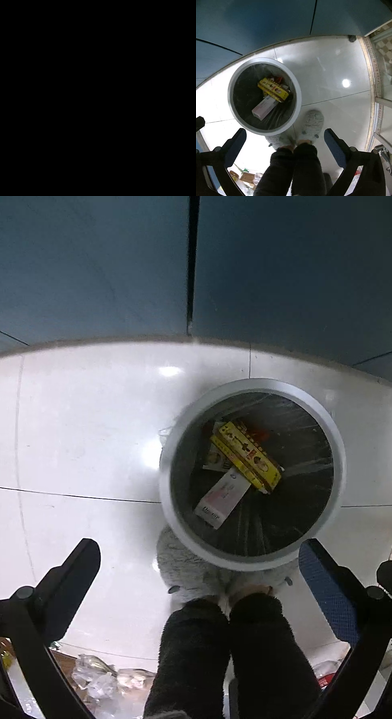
I want to know how far the pink-white box located at (264,108) is from the camera. I need it in meters. Just the number.
=> 0.351
I want to know how far point (252,55) is from the camera. I need it in meters. Just the number.
=> 0.502
I want to know how far point (357,57) is from the camera. I need it in meters. Just the number.
=> 0.474
I want to know how far point (347,141) is from the camera. I need it in meters. Just the number.
=> 0.572
I want to know how far point (288,32) is from the camera. I need it in meters. Just the number.
=> 0.308
I want to know how far point (245,100) is from the camera. I need it in meters. Just the number.
=> 0.348
how far away is the pink-white box located at (264,108) from point (252,55)
I need it in meters. Just the number.
=> 0.373
I need to know: is point (218,41) nearer the camera than point (269,111) is?
=> yes
